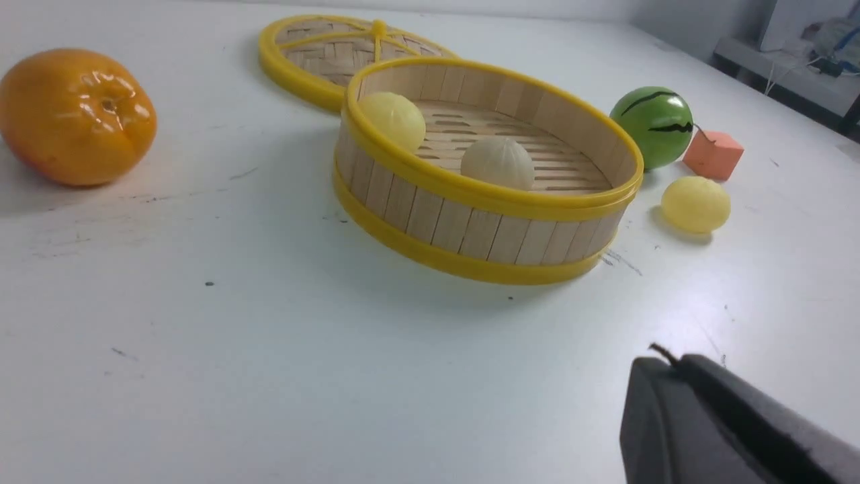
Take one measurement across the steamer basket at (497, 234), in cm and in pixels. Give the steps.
Real span: about 19.6 cm
Edges: (339, 133), (623, 211)
Span in the image = sqrt((623 - 339)^2 + (211 - 133)^2) = 295 px
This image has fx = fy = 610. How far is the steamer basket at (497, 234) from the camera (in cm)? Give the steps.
Distance = focal length * real span / span in the image = 610 * 19.6 / 295 = 40.5 cm
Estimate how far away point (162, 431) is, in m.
0.26
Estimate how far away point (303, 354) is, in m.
0.31
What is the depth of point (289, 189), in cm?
42.3
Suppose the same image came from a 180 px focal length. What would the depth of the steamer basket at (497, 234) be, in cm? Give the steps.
Distance = focal length * real span / span in the image = 180 * 19.6 / 295 = 12.0 cm
